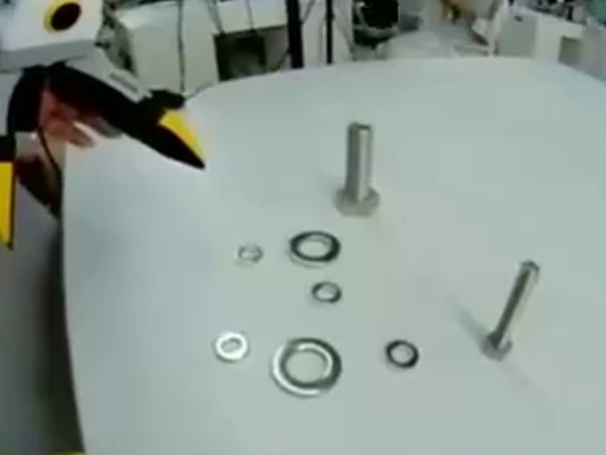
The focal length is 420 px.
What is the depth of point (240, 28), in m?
1.885
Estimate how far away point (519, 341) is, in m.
0.207
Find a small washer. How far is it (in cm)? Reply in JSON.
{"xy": [313, 246], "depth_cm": 28.4}
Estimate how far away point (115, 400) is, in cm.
20.4
